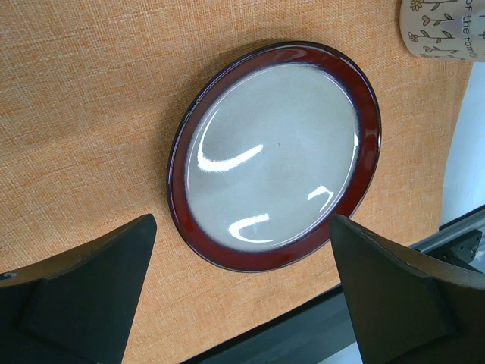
- L/R of the mug @ x=440, y=29 w.r.t. gripper: right
- fingertip-to-red-rimmed plate @ x=276, y=144 distance: 4.6 inches
- measured depth of the mug @ x=440, y=29: 9.0 inches
